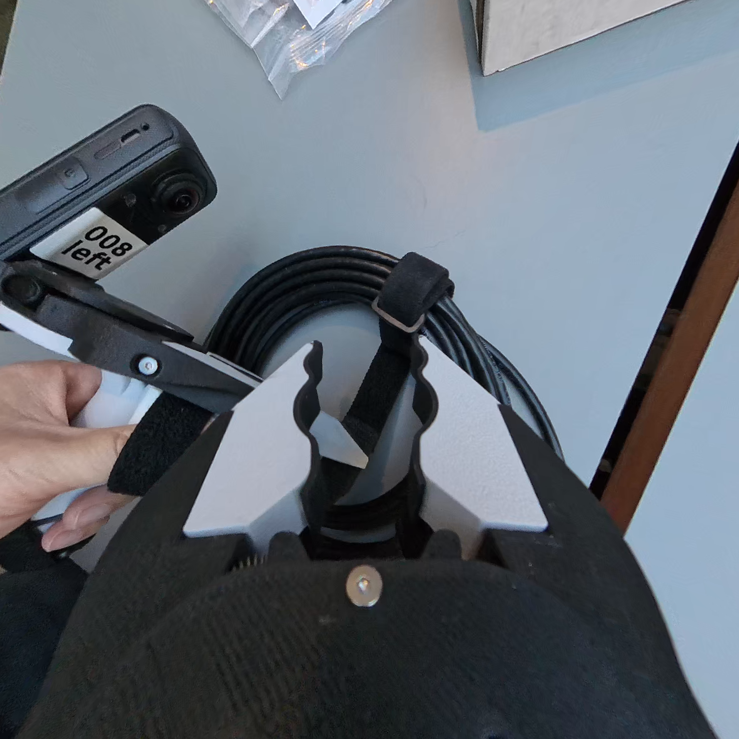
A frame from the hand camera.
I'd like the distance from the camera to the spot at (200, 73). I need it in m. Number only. 0.228
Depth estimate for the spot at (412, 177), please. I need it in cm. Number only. 18.0
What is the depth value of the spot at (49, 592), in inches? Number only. 9.2
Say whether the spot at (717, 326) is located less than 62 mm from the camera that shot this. Nope
